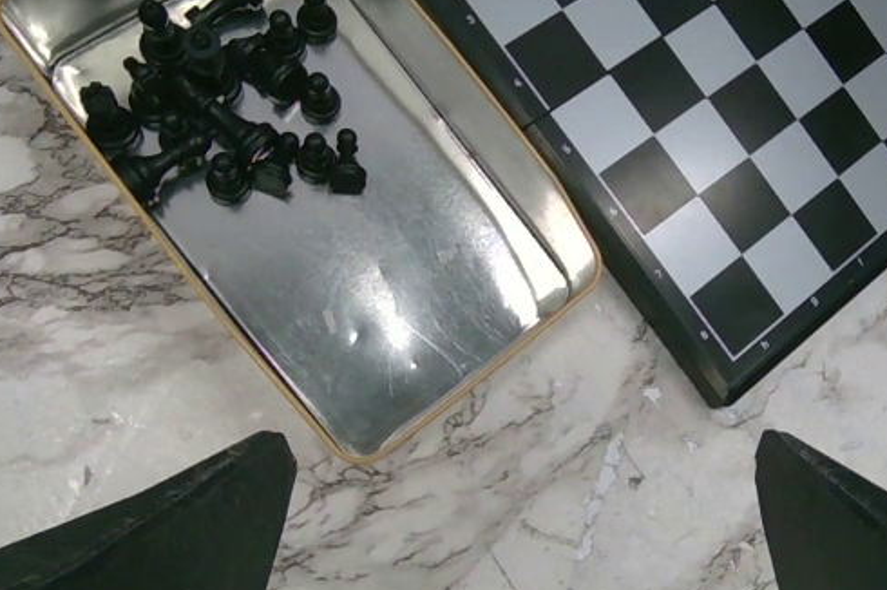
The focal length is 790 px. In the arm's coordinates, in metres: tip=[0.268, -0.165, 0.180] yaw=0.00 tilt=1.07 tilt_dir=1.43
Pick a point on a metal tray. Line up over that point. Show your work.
Metal tray: at (379, 290)
Going straight down, the gripper lands at: (432, 470)
Error right in the picture ≈ -0.023 m
Error up in the picture ≈ 0.070 m
Picture right, in the arm's axes = (cos(yaw), sin(yaw)) = (cos(0.00), sin(0.00)) = (1.000, 0.000)
Picture up, in the arm's axes = (-sin(yaw), cos(yaw)) = (0.000, 1.000)
Move = error right · picture right + error up · picture up = -0.023 · (1.000, 0.000) + 0.070 · (0.000, 1.000) = (-0.023, 0.070) m
New position = tip + move = (0.268, -0.165) + (-0.023, 0.070) = (0.245, -0.095) m
Distance to move = √((-0.023)² + 0.070²) = 0.074 m
Lined up already (within 0.02 m)? 0.074 ≥ 0.02, so no
